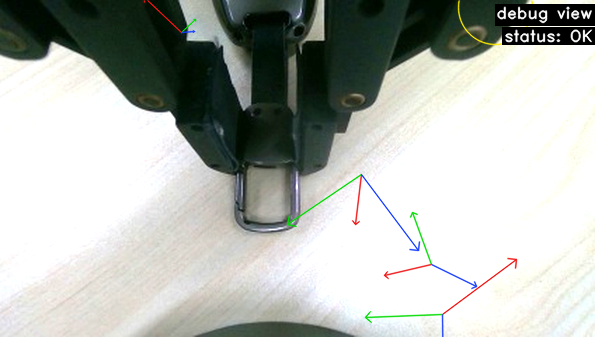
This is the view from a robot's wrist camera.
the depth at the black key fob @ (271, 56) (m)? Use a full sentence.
The black key fob @ (271, 56) sits 0.089 meters from the camera.
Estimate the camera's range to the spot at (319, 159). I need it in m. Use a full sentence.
The distance between the camera and the spot at (319, 159) comes out to 0.084 meters.
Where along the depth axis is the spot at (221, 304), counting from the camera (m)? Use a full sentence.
In camera coordinates, the spot at (221, 304) has a depth of 0.096 meters.
